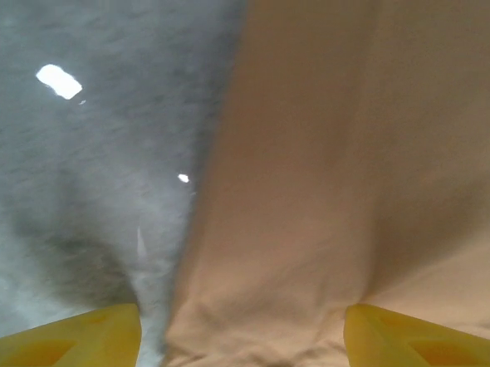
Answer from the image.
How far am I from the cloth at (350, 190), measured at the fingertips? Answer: 4.9 cm
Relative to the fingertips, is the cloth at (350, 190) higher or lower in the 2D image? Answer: higher
